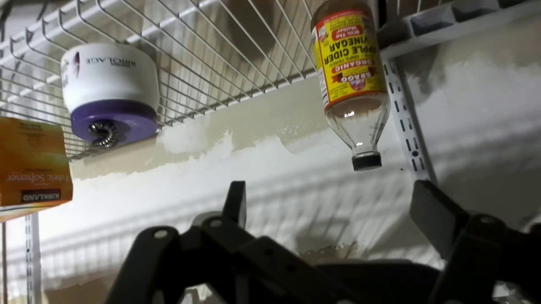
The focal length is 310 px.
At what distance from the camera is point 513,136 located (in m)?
0.43

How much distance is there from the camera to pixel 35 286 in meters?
0.71

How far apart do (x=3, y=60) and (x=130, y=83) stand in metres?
0.14

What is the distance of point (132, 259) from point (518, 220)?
490 mm

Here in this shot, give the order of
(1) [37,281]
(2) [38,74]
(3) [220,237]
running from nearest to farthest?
(3) [220,237], (2) [38,74], (1) [37,281]

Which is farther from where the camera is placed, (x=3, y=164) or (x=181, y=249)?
(x=3, y=164)

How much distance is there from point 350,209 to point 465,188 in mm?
163

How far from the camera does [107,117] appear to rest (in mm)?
330

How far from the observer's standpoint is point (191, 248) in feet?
0.36

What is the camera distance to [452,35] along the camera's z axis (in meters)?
0.42

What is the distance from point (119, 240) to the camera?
2.134 ft

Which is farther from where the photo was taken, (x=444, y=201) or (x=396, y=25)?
(x=396, y=25)

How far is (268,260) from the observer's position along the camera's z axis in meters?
0.09

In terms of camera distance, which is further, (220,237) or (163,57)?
(163,57)

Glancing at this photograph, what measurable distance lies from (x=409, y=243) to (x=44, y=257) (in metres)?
0.79

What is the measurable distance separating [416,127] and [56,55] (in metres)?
0.49

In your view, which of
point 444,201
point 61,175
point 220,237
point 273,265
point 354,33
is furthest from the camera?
point 61,175

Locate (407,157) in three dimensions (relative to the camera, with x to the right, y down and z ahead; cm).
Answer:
(20.5, 0.5, 47.2)

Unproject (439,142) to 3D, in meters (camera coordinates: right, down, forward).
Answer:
(0.248, -0.018, 0.461)

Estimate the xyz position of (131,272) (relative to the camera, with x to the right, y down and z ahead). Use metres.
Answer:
(-0.041, 0.034, 0.089)

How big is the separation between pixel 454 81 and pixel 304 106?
0.766 feet

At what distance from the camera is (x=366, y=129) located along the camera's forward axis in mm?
326

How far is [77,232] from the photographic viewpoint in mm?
698
